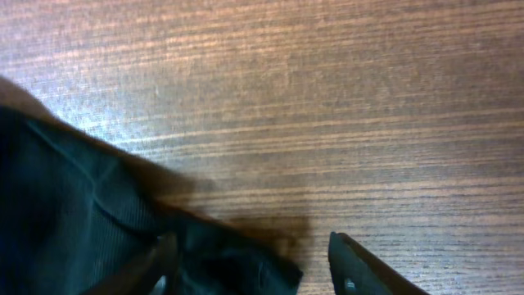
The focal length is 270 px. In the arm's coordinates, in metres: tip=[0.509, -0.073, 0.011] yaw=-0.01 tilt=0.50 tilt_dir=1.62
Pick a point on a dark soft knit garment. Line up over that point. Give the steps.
Dark soft knit garment: at (80, 224)
Going straight down, the gripper lands at: (260, 231)
Offset right in the image ≈ -0.080 m
Offset up in the image ≈ 0.001 m
Image right, in the arm's axes = (cos(yaw), sin(yaw)) = (cos(-0.01), sin(-0.01)) = (1.000, -0.010)
Image up, in the arm's axes = (-sin(yaw), cos(yaw)) = (0.010, 1.000)
Move = offset right × image right + offset up × image up = -0.080 × (1.000, -0.010) + 0.001 × (0.010, 1.000) = (-0.080, 0.002) m
New position = tip + move = (0.509, -0.073) + (-0.080, 0.002) = (0.429, -0.071) m
Length of the move = √((-0.080)² + 0.002²) = 0.080 m
Lined up to begin with (within 0.02 m)? 0.080 ≥ 0.02, so no
